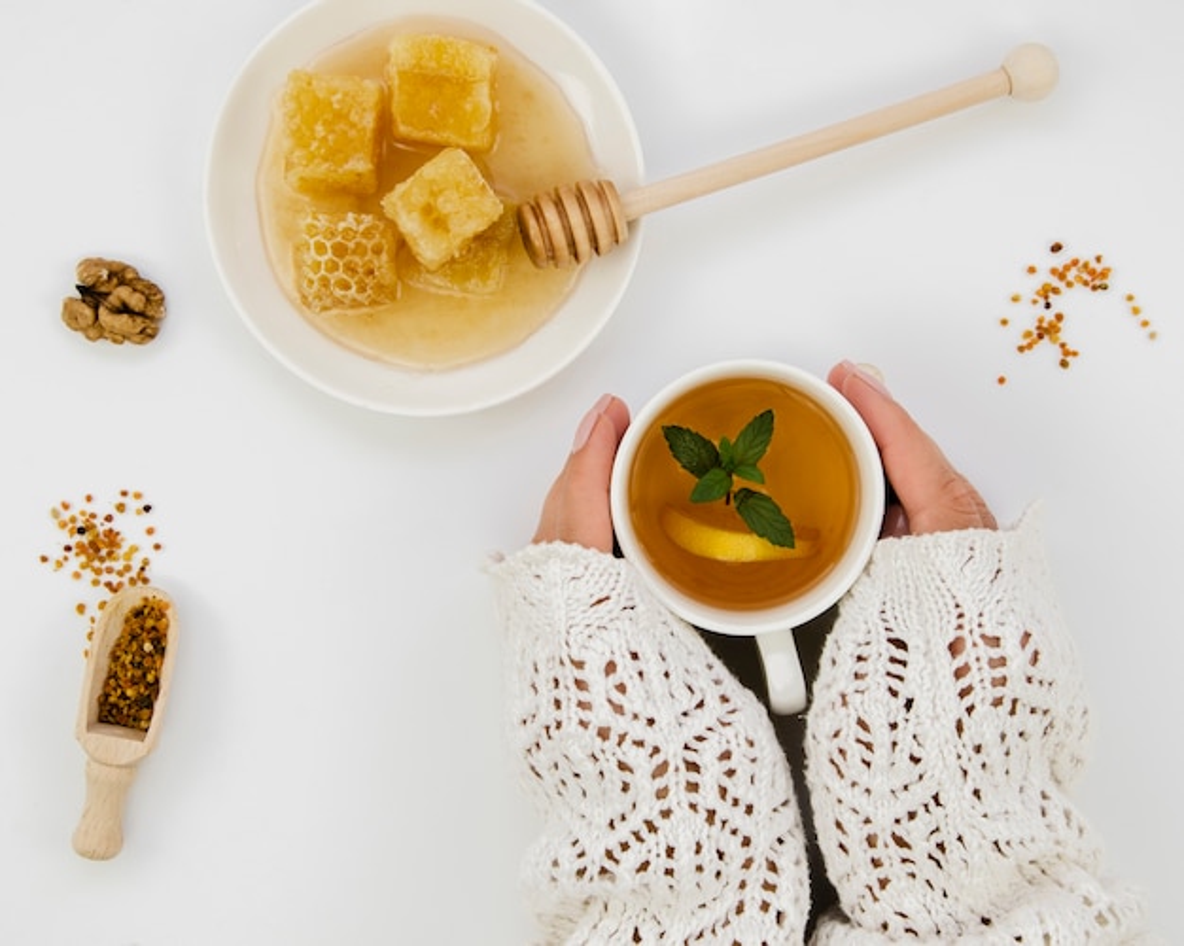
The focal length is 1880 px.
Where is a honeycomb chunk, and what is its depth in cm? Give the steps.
Position in the image: (331, 133)
Edges: (326, 74), (335, 190)
Size in pixels = √((335 − 326)² + (190 − 74)²) = 116 px
Real size ≈ 3.8 cm
Depth = focal length × real size ÷ size in pixels = 1880 × 3.8 ÷ 116 = 61.6 cm
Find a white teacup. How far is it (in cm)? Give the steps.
Position in the image: (800, 473)
Edges: (725, 364), (800, 708)
Size in pixels = √((800 − 725)² + (708 − 364)²) = 352 px
Real size ≈ 11.4 cm
Depth = focal length × real size ÷ size in pixels = 1880 × 11.4 ÷ 352 = 60.9 cm
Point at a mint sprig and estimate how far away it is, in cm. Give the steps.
Position in the image: (731, 470)
Edges: (676, 424), (793, 545)
Size in pixels = √((793 − 676)² + (545 − 424)²) = 168 px
Real size ≈ 5.3 cm
Depth = focal length × real size ÷ size in pixels = 1880 × 5.3 ÷ 168 = 59.3 cm
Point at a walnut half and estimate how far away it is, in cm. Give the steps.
Position in the image: (114, 303)
Edges: (76, 286), (159, 320)
Size in pixels = √((159 − 76)² + (320 − 286)²) = 90 px
Real size ≈ 3.1 cm
Depth = focal length × real size ÷ size in pixels = 1880 × 3.1 ÷ 90 = 64.8 cm
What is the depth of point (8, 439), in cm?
65.5
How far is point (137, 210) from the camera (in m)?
0.656
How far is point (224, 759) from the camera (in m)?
0.653
